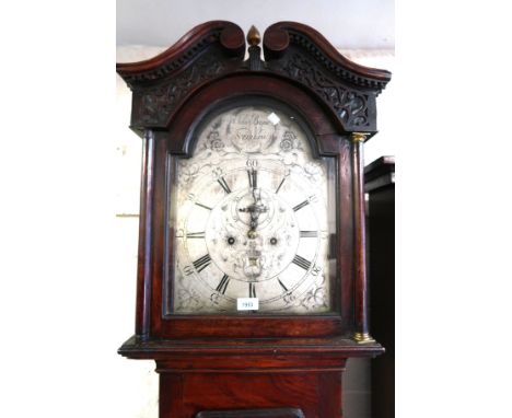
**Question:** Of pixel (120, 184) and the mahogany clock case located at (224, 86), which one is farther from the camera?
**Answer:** pixel (120, 184)

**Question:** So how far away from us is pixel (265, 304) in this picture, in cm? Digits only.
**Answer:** 68.6

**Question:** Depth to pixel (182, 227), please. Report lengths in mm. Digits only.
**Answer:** 693

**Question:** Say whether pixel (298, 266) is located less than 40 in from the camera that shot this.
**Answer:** Yep.

